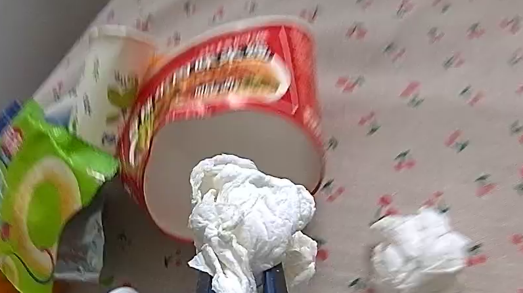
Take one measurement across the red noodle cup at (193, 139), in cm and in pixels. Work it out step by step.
True size ≈ 10.2 cm
Edges: (121, 168), (316, 91)
Size in the image = √((316 − 121)² + (168 − 91)²) = 210 px
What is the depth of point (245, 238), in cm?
11.8
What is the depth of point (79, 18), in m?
0.565
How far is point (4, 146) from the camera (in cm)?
23.9
